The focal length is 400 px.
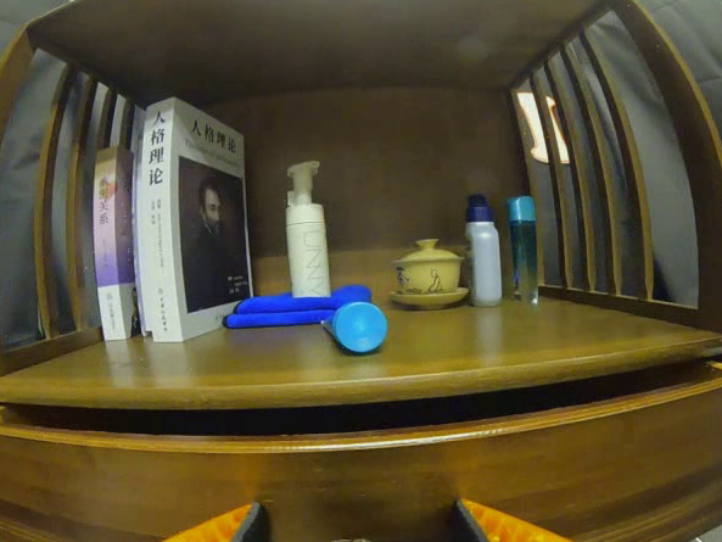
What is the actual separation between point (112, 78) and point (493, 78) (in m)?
0.499

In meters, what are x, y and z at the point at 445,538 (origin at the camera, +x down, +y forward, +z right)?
(0.120, 0.122, 0.035)

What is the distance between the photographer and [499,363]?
0.188 m

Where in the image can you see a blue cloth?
(291,305)

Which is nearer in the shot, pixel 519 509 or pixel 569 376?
pixel 519 509

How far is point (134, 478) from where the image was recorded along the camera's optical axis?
121mm

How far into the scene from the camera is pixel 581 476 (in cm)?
12.5

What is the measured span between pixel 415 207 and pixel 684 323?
0.377 meters

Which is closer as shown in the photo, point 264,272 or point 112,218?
point 112,218

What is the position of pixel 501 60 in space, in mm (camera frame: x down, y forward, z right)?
(-329, 432, 180)

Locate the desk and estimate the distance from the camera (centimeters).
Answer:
(513,356), 20.0 centimeters

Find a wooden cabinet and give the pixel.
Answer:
[342, 252]

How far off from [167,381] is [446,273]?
0.297 meters

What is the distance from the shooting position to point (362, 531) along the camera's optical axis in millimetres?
121

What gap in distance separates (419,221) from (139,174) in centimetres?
35.5

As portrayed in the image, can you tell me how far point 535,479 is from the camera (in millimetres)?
125

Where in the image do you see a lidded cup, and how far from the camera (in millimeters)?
[429,271], 406 millimeters

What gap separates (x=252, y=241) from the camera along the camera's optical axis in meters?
0.525

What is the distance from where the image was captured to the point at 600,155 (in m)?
0.332

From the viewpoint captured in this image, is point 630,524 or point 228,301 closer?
point 630,524

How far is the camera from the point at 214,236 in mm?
395
